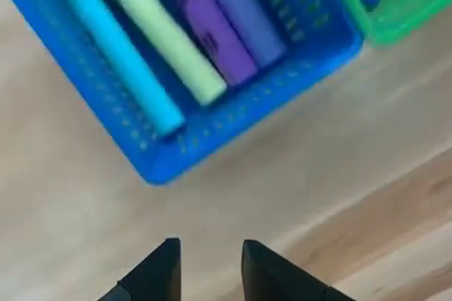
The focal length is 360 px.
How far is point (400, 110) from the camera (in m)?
0.21
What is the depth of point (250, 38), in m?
0.18
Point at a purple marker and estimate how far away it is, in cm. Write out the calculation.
Position in the image: (216, 33)
Opposite edges: (202, 43), (230, 25)
Apparent size = sqrt((230 - 202)^2 + (43 - 25)^2) = 33 px
True size ≈ 1.7 cm
Depth = focal length * true size / apparent size = 360 * 1.7 / 33 = 18.5 cm
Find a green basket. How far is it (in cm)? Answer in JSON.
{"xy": [396, 13], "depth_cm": 15.7}
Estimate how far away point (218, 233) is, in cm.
23.3
